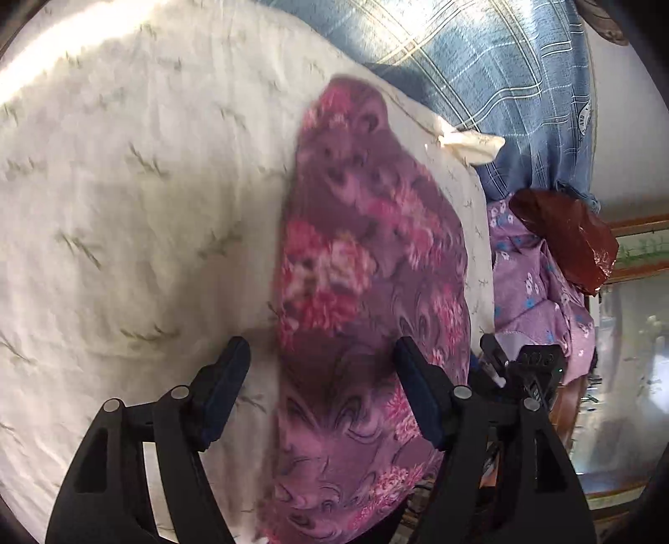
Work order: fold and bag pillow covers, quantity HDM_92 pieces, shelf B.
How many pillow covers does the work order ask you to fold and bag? HDM_92 pieces
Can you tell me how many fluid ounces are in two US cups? Two US cups equal 16 US fluid ounces.
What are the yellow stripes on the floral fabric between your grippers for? It has no yellow stripes; it's purple with pink flowers.
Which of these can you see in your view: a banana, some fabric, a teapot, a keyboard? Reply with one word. Fabric
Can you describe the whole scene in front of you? A purple fabric item with pink flowers lies on a pale cloth printed with small sprigs, and black gripper fingers reach in from the bottom. Blue denim-like fabric is at the top, with more floral fabric and a shiny reddish-brown item on the right.
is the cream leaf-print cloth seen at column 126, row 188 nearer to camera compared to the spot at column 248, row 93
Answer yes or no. yes
